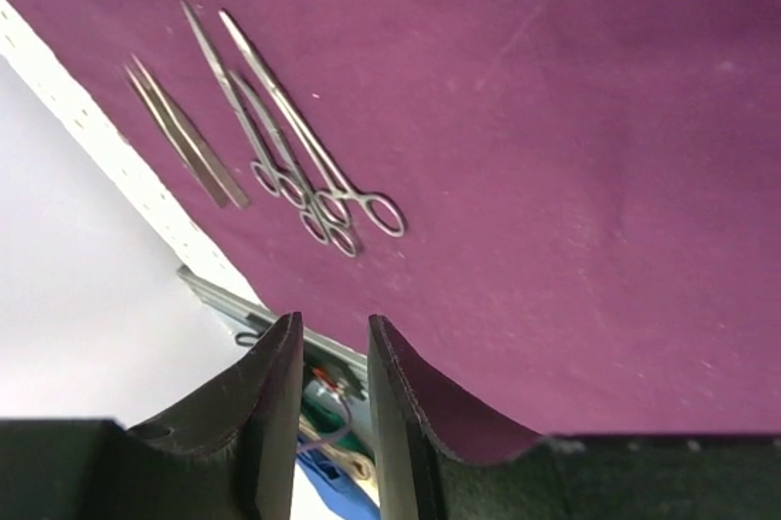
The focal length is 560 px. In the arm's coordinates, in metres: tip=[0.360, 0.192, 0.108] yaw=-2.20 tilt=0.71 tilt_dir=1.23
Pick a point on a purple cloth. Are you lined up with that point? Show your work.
Purple cloth: at (552, 77)
Where the gripper would land, going straight down: (516, 111)
Offset right in the image ≈ 0.007 m
Offset up in the image ≈ 0.020 m
Image right, in the arm's axes = (cos(yaw), sin(yaw)) = (cos(-2.20), sin(-2.20)) = (-0.589, -0.808)
Image up, in the arm's axes = (-sin(yaw), cos(yaw)) = (0.808, -0.589)
Move = offset right * image right + offset up * image up = 0.007 * (-0.589, -0.808) + 0.020 * (0.808, -0.589) = (0.012, -0.017) m
Target = tip + move = (0.360, 0.192) + (0.012, -0.017) = (0.372, 0.175) m
Length of the move = sqrt(0.012^2 + (-0.017)^2) = 0.021 m
Lined up (within 0.02 m)? 0.021 >= 0.02, so no
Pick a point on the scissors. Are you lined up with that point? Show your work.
Scissors: at (329, 200)
Where the gripper would land, going straight down: (516, 111)
Offset right in the image ≈ -0.086 m
Offset up in the image ≈ -0.134 m
Image right, in the arm's axes = (cos(yaw), sin(yaw)) = (cos(-2.20), sin(-2.20)) = (-0.589, -0.808)
Image up, in the arm's axes = (-sin(yaw), cos(yaw)) = (0.808, -0.589)
Move = offset right * image right + offset up * image up = -0.086 * (-0.589, -0.808) + (-0.134) * (0.808, -0.589) = (-0.058, 0.148) m
Target = tip + move = (0.360, 0.192) + (-0.058, 0.148) = (0.302, 0.340) m
Length of the move = sqrt((-0.058)^2 + 0.148^2) = 0.159 m
Lined up (within 0.02 m)? 0.159 >= 0.02, so no
